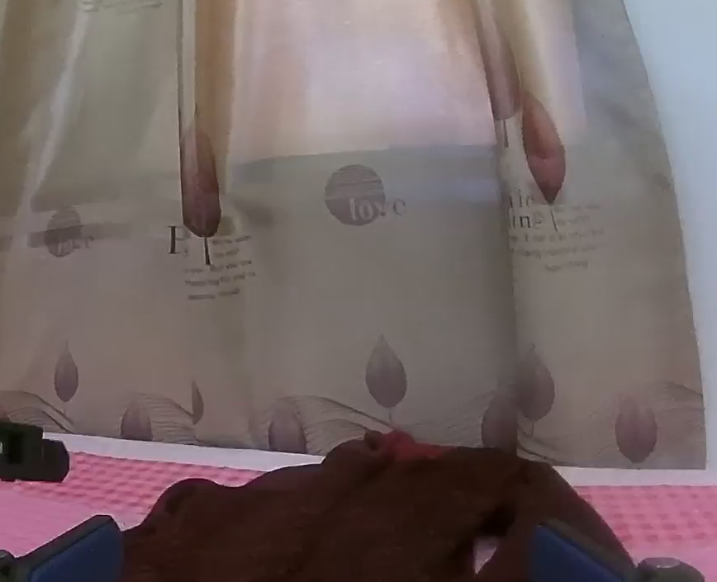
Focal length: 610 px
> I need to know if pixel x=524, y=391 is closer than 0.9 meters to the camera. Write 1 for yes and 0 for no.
1
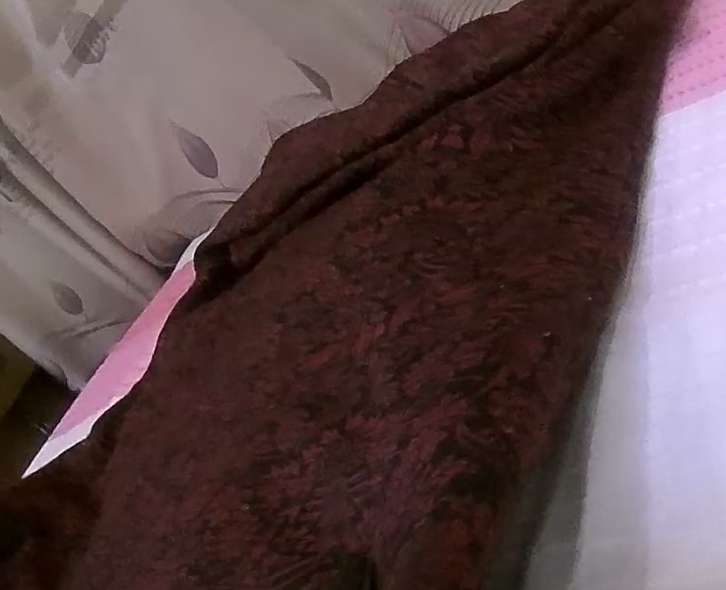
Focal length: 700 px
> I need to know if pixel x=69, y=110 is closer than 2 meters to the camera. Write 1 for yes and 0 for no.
1
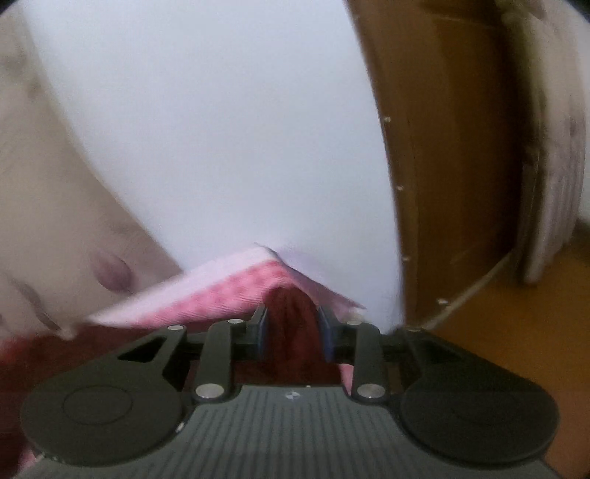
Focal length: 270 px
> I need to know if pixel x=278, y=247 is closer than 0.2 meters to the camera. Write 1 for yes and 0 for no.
0
